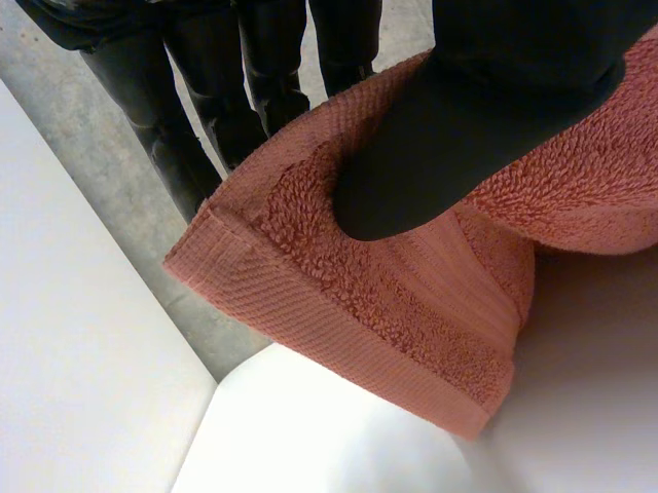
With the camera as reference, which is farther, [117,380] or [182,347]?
[182,347]

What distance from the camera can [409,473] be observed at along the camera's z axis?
229mm

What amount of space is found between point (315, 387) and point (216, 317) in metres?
0.279

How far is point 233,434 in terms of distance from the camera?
16.32 inches

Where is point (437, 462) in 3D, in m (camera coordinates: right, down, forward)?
(0.060, 0.120, 0.225)

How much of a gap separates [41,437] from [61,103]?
18.35 inches

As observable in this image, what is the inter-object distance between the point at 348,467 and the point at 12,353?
0.286m

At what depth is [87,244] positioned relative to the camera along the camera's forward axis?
1.706 feet

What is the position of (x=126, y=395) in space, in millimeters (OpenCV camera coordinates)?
(-210, 152, 415)

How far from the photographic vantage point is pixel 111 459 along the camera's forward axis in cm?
35.0

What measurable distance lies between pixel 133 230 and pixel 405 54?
480mm

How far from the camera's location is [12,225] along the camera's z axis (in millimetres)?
417

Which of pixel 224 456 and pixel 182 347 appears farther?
pixel 182 347

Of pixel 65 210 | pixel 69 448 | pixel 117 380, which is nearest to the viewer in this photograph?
pixel 69 448

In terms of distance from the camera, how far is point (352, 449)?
0.280m

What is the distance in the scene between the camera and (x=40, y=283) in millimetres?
404

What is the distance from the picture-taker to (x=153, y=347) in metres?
0.515
